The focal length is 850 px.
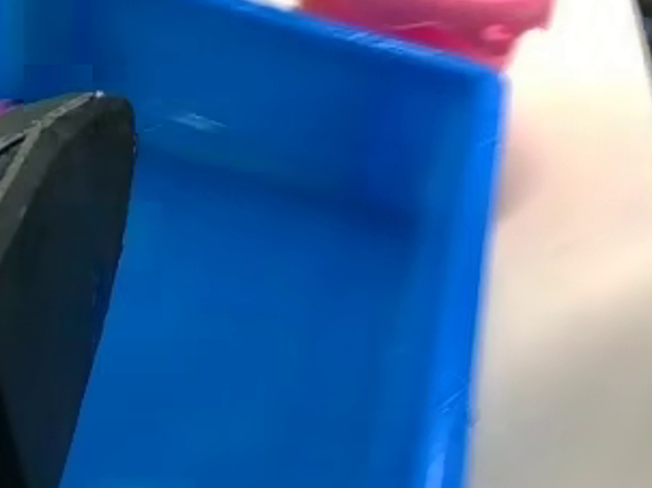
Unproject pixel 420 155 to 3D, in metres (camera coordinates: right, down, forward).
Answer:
(0.033, -0.031, 0.292)

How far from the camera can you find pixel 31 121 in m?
0.077

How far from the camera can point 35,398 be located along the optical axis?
7.0 centimetres

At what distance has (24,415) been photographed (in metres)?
0.068

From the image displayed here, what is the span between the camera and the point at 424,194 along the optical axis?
0.978 ft

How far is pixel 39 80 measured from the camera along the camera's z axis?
1.013 ft

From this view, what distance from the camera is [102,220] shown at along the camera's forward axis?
0.288 ft

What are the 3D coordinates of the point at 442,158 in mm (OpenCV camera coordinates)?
(40, -30, 287)

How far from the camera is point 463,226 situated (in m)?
0.209

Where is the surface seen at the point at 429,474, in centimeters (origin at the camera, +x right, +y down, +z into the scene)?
(1.7, 3.9, 14.6)

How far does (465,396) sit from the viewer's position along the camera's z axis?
16.3 centimetres

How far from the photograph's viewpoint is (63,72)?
12.03 inches
